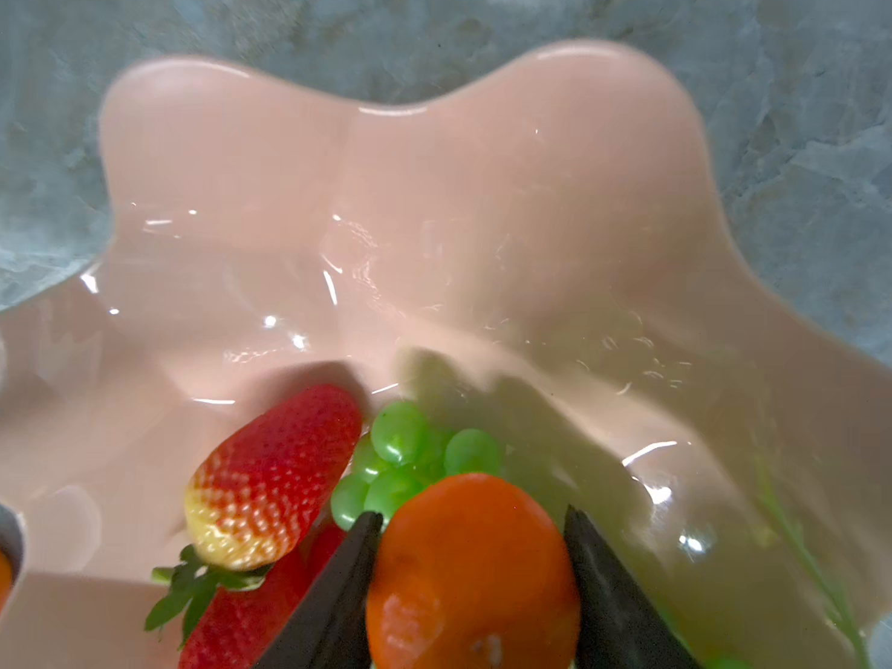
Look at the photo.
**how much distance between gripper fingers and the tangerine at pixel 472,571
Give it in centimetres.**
2.7

